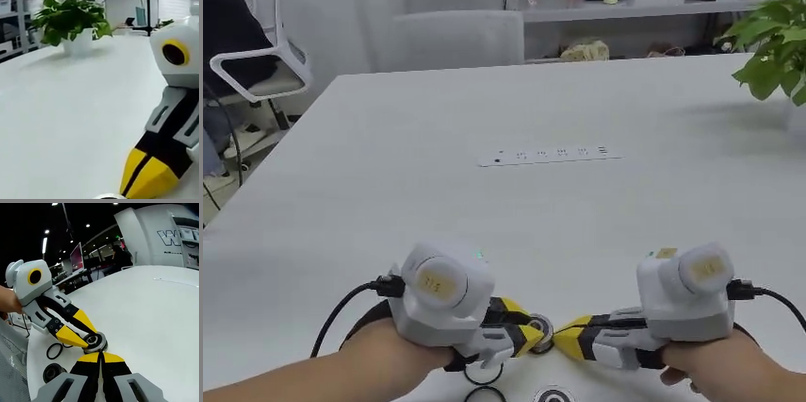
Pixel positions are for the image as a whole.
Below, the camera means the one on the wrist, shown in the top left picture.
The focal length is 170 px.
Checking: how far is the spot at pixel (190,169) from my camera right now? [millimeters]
160 millimetres

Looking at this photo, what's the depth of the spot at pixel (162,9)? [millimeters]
4656 millimetres

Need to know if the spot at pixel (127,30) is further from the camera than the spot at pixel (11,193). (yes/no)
yes

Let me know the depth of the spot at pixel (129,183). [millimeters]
133 millimetres

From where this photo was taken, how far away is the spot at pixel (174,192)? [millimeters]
137 millimetres

